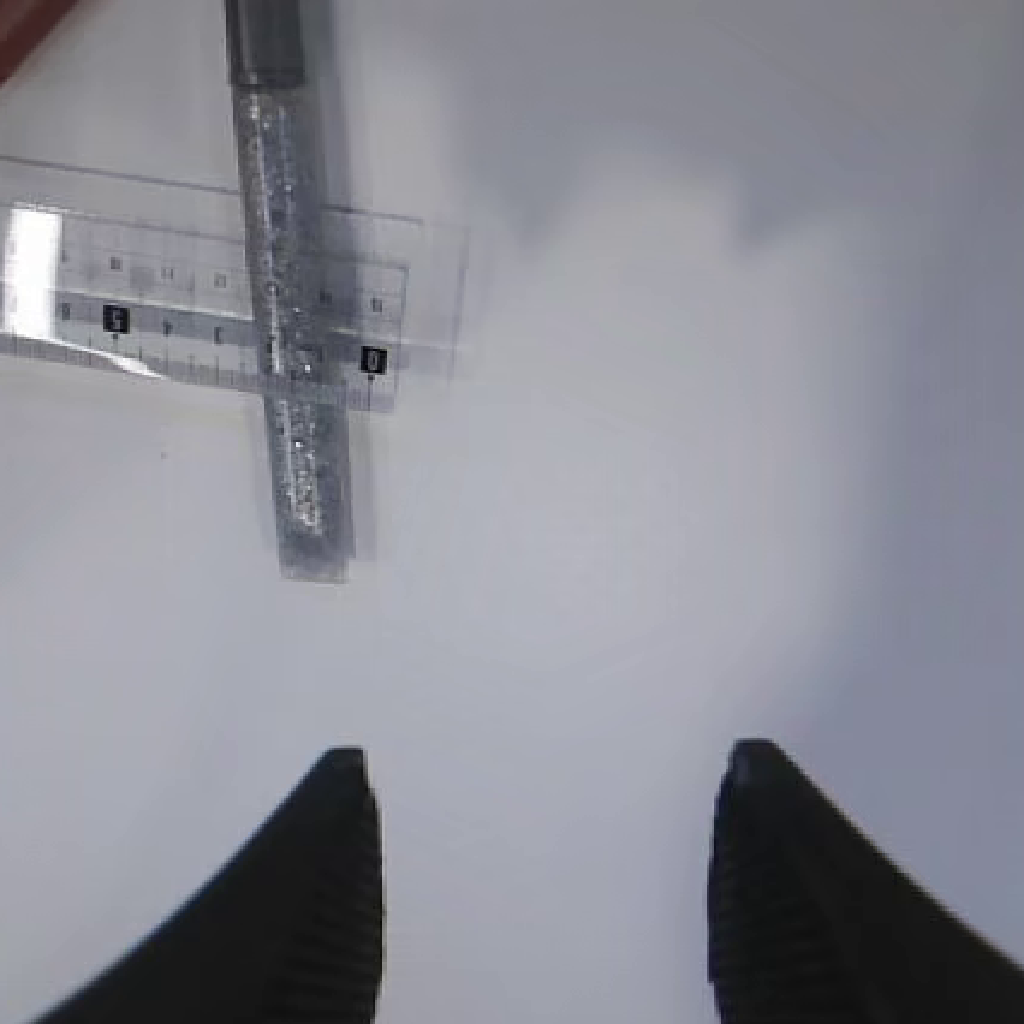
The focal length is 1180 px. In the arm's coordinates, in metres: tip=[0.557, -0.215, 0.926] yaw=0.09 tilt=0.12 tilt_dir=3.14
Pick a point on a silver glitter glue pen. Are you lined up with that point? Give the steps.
Silver glitter glue pen: pixel (275, 143)
Going straight down, the gripper lands at: (602, 400)
Gap right in the image ≈ -0.061 m
Gap up in the image ≈ 0.049 m
Image right, in the arm's axes = (cos(yaw), sin(yaw)) = (cos(0.09), sin(0.09)) = (0.996, 0.090)
Image up, in the arm's axes = (-sin(yaw), cos(yaw)) = (-0.090, 0.996)
Move = gap right × image right + gap up × image up = -0.061 × (0.996, 0.090) + 0.049 × (-0.090, 0.996) = (-0.065, 0.043) m
New position = tip + move = (0.557, -0.215) + (-0.065, 0.043) = (0.492, -0.172) m
Length of the move = √((-0.065)² + 0.043²) = 0.078 m
Lined up (within 0.02 m)? 0.078 ≥ 0.02, so no
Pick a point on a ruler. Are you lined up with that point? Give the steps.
Ruler: pixel (34, 275)
Going straight down, the gripper lands at: (602, 400)
Gap right in the image ≈ -0.109 m
Gap up in the image ≈ 0.024 m
Image right, in the arm's axes = (cos(yaw), sin(yaw)) = (cos(0.09), sin(0.09)) = (0.996, 0.090)
Image up, in the arm's axes = (-sin(yaw), cos(yaw)) = (-0.090, 0.996)
Move = gap right × image right + gap up × image up = -0.109 × (0.996, 0.090) + 0.024 × (-0.090, 0.996) = (-0.111, 0.014) m
New position = tip + move = (0.557, -0.215) + (-0.111, 0.014) = (0.446, -0.201) m
Length of the move = √((-0.111)² + 0.014²) = 0.112 m
Lined up (within 0.02 m)? 0.112 ≥ 0.02, so no
